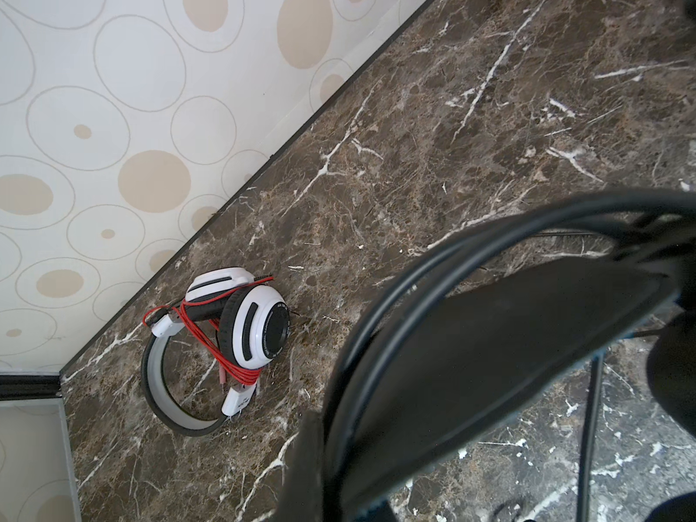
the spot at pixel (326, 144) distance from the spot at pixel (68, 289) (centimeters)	49.7
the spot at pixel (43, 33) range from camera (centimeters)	29.1
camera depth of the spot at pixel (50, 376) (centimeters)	53.7
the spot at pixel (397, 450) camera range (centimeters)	6.1
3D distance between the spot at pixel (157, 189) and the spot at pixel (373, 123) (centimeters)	37.0
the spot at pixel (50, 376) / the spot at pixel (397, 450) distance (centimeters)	78.0
